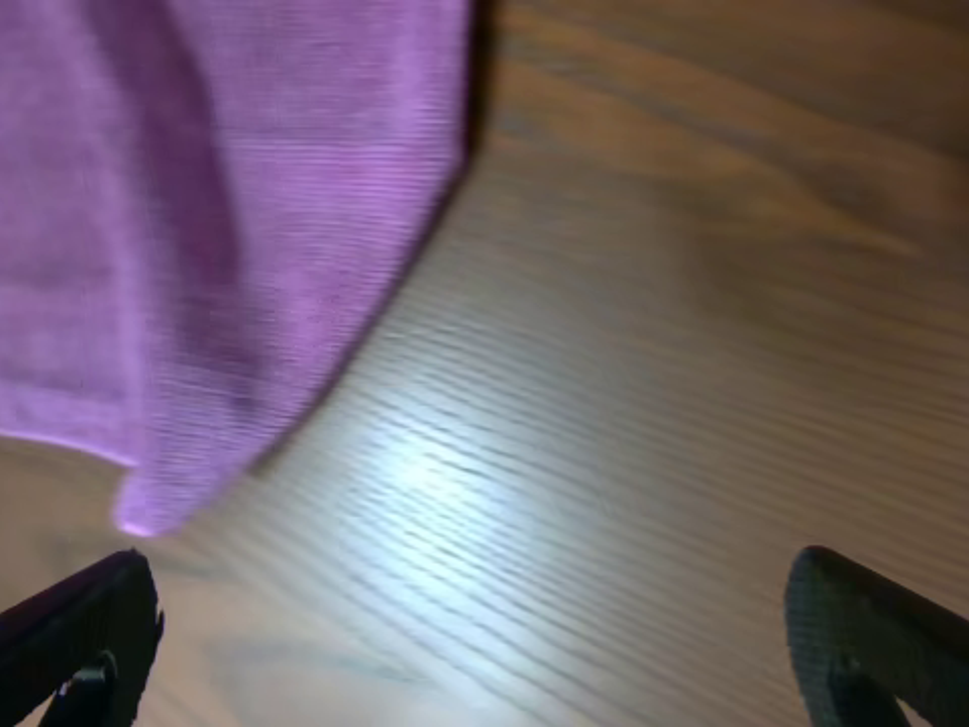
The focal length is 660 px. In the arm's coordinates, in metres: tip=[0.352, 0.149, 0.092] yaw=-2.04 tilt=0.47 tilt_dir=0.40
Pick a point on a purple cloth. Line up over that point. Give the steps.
Purple cloth: at (170, 164)
Spot straight below the gripper: (592, 436)
Gap right in the image ≈ -0.153 m
Gap up in the image ≈ 0.084 m
Image right, in the arm's axes = (cos(yaw), sin(yaw)) = (cos(-2.04), sin(-2.04)) = (-0.452, -0.892)
Image up, in the arm's axes = (-sin(yaw), cos(yaw)) = (0.892, -0.452)
Move = gap right × image right + gap up × image up = -0.153 × (-0.452, -0.892) + 0.084 × (0.892, -0.452) = (0.144, 0.099) m
Goal = tip + move = (0.352, 0.149) + (0.144, 0.099) = (0.496, 0.248) m
Distance to move = √(0.144² + 0.099²) = 0.175 m
Lined up before moving (within 0.02 m)? 0.175 ≥ 0.02, so no
